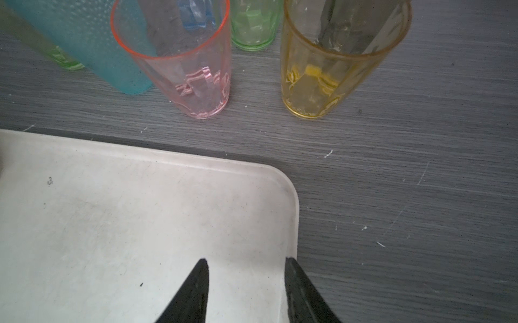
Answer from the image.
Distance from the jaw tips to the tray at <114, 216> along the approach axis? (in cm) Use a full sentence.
Along the gripper's pointing direction, the tray at <114, 216> lies ahead of the fingertips by 7.3 cm.
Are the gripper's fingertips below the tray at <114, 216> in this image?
Yes.
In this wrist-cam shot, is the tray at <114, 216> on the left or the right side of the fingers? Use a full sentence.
From the hand's current position, the tray at <114, 216> is to the left.
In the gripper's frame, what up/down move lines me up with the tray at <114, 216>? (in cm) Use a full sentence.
The TCP, moving up or down in the gripper frame to center on the tray at <114, 216>, needs to go 3.5 cm down.
